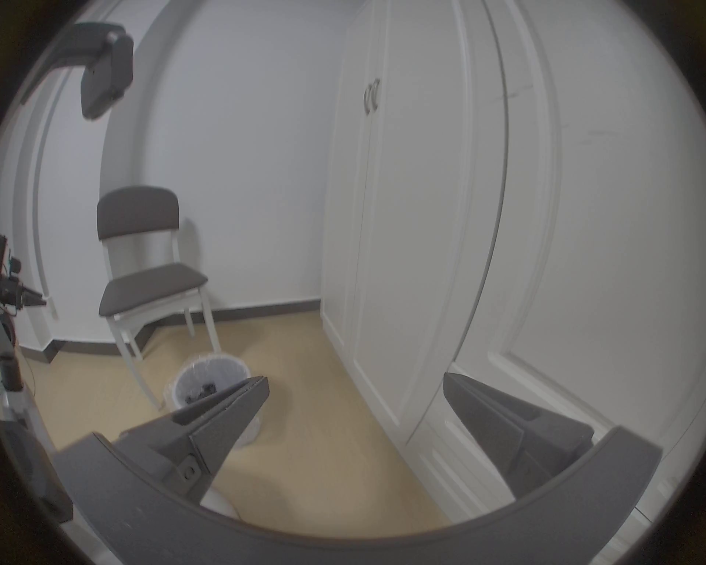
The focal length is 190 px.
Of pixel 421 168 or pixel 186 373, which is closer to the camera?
pixel 421 168

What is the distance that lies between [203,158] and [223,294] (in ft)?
2.479

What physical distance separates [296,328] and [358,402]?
58.6 centimetres

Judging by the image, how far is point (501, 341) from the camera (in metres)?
0.229

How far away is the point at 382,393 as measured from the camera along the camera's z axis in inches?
21.11

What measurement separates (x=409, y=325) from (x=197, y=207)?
1114 millimetres

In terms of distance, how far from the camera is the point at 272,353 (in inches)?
34.33

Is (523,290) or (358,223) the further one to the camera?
(358,223)

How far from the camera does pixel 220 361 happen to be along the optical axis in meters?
0.495

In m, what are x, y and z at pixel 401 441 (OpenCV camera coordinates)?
(0.142, 0.465, 0.457)

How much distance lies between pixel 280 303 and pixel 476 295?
1.128 metres

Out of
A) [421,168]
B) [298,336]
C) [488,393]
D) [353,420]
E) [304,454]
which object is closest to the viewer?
[488,393]

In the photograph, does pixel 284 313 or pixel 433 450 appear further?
pixel 284 313

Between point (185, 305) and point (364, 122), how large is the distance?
845 millimetres

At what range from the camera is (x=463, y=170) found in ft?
0.833

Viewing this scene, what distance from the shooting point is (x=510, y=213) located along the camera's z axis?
0.201m

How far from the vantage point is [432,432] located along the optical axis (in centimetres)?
34.6

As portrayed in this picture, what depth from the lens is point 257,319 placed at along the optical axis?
112.4 centimetres

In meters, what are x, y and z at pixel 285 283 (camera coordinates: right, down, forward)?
(-0.419, -0.006, 1.144)

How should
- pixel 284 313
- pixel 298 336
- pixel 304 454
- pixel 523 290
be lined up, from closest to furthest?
pixel 523 290 < pixel 304 454 < pixel 298 336 < pixel 284 313

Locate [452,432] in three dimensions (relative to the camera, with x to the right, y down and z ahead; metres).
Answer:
(0.195, 0.292, 0.292)

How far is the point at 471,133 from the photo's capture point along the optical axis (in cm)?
22.3

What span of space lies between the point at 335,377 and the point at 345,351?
5.15 inches
